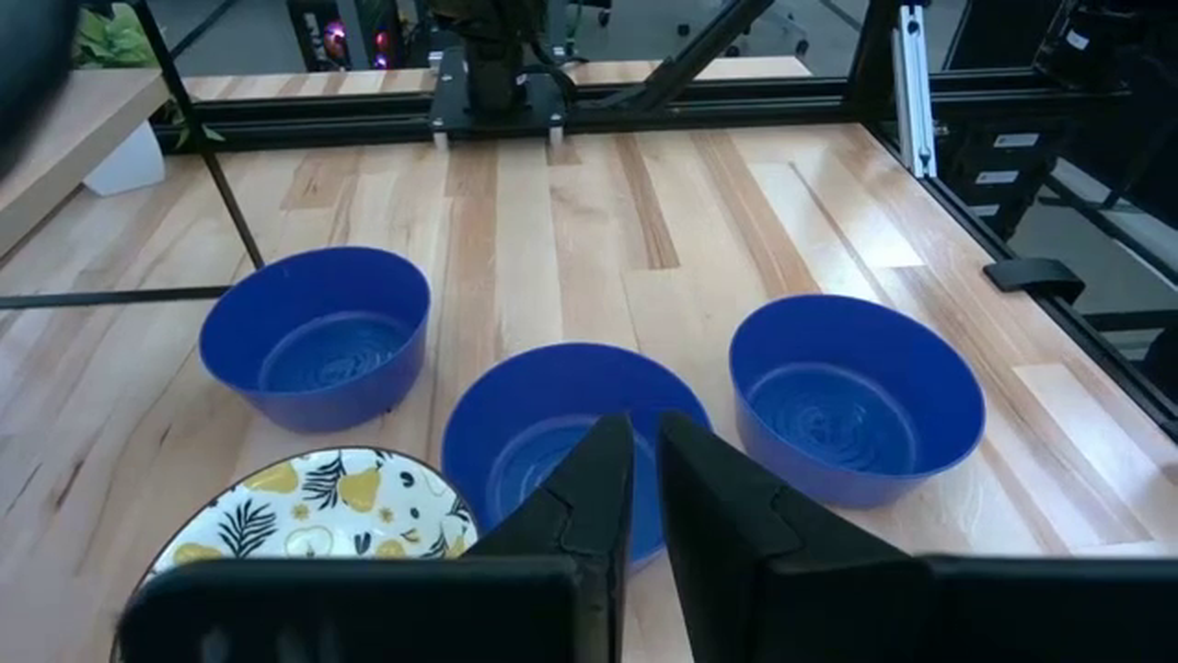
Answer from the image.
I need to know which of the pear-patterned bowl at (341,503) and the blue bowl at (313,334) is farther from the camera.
The blue bowl
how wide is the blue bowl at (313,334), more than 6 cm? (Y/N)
Y
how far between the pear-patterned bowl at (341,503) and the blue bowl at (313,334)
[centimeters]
16.2 cm
